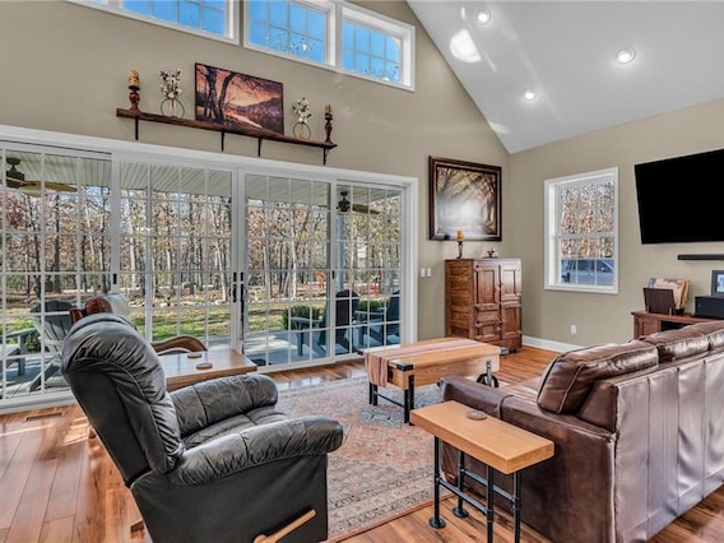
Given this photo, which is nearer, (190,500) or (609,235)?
(190,500)

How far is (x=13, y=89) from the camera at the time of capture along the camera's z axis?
10.9 ft

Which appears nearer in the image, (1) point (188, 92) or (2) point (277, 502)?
(2) point (277, 502)

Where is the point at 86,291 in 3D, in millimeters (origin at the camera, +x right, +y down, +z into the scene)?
(-2500, 178, 3696)

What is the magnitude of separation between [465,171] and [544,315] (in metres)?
2.33

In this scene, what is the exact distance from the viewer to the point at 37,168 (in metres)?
3.51

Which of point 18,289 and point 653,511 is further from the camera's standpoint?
point 18,289

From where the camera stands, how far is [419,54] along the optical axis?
18.2ft

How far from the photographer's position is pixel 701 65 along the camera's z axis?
13.7ft

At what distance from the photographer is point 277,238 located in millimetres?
4631

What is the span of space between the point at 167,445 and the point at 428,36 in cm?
589

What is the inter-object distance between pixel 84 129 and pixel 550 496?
14.2 feet

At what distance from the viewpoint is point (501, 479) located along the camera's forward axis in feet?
6.68

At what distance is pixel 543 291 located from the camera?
6.00m

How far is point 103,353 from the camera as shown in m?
1.21

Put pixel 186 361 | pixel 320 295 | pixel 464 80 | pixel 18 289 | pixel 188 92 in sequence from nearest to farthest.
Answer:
pixel 186 361
pixel 18 289
pixel 188 92
pixel 320 295
pixel 464 80

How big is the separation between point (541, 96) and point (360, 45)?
7.81 ft

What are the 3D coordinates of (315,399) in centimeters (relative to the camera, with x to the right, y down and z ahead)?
(-43, 116, 377)

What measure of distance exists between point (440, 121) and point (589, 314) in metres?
3.21

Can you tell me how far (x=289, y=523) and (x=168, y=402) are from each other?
66 centimetres

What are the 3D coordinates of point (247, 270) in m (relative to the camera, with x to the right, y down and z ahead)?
(-1.24, -0.01, 4.47)

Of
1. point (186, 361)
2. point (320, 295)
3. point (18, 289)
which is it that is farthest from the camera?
point (320, 295)

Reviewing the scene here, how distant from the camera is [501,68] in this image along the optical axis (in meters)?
5.34
